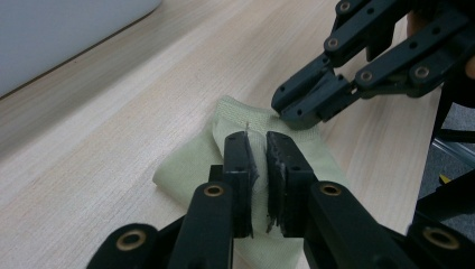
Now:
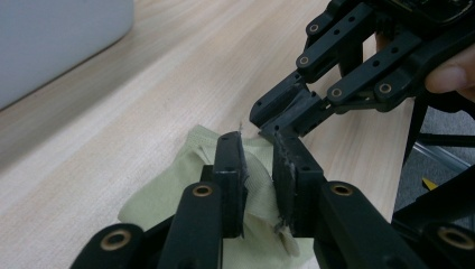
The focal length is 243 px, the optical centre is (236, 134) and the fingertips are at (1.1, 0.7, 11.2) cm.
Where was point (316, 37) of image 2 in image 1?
[346, 17]
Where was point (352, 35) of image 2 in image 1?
[387, 14]
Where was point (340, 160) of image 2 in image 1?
[362, 147]
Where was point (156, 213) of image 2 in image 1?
[188, 175]
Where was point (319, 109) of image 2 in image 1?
[345, 93]
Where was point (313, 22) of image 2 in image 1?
[343, 0]
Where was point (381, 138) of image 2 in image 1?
[405, 128]
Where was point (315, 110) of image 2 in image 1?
[341, 94]
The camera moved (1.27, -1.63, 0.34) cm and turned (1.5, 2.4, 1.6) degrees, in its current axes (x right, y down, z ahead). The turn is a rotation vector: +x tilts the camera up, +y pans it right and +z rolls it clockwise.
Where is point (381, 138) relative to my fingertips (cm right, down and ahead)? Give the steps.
Match in image 1: (405, 128)
Lens distortion: small
With the camera's turn undone = (405, 128) rotated by (-1.5, -2.4, -1.6) degrees = (390, 130)
Disparity in x = 390 − 381 = 9 px, too small to triangulate
Depth by eye ≈ 20.3 cm
Right of the camera = (x − centre x) × depth / focal length = (381 − 236) × 20.3 / 243 = 12.1 cm
Down from the camera = (y − centre y) × depth / focal length = (138 − 134) × 20.3 / 243 = 0.3 cm
From the fingertips = (right, down, depth) − fingertips = (12.1, 0.3, 20.3) − (1.1, 0.7, 11.2) = (11.0, -0.4, 9.1) cm
Between the fingers? no
